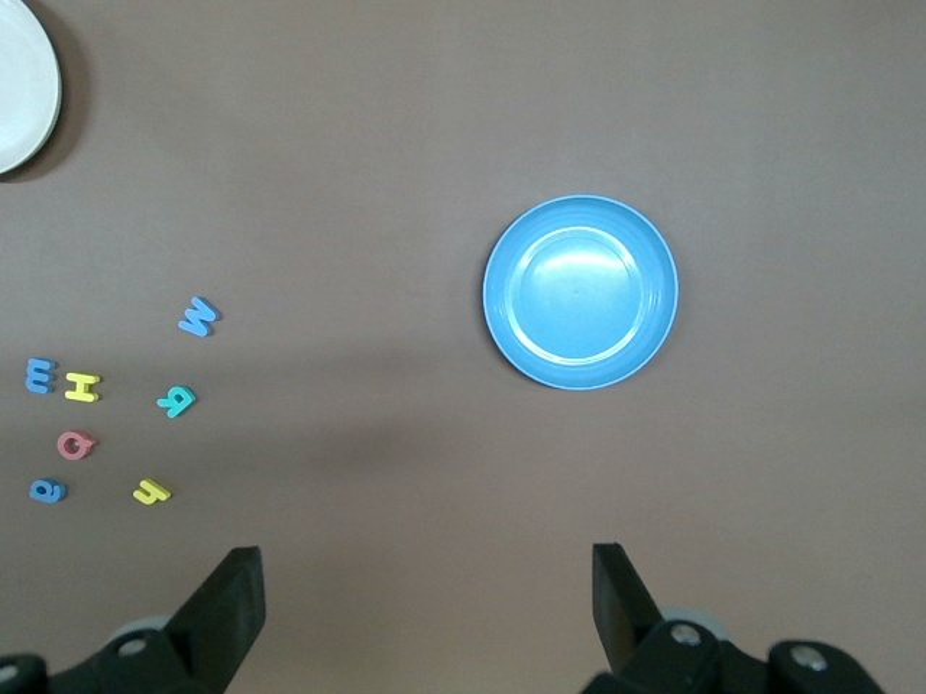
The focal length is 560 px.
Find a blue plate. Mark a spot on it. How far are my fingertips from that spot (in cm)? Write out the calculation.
Where the fingertips would meet: pixel (429, 553), depth: about 16.4 cm
Blue plate: pixel (580, 289), depth: about 58.5 cm
Forward = object depth - fingertip depth = 58.5 - 16.4 = 42.1 cm
Right of the fingertips: about 13.1 cm
Down from the fingertips: about -12.2 cm
Straight-line distance = sqrt(forward^2 + right^2 + down^2) = sqrt(42.1^2 + 13.1^2 + (-12.2)^2) = 45.7 cm
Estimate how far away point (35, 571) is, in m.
0.646
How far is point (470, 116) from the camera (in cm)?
57.1
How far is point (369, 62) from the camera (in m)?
0.566
